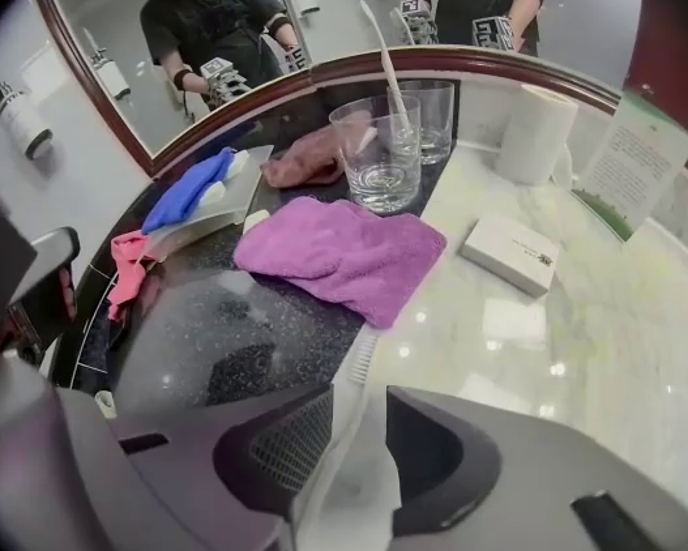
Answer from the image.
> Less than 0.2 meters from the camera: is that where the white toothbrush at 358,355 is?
Yes.
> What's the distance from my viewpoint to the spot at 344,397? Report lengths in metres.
0.119
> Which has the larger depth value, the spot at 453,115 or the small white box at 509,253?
spot at 453,115
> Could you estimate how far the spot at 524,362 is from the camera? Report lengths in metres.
0.094
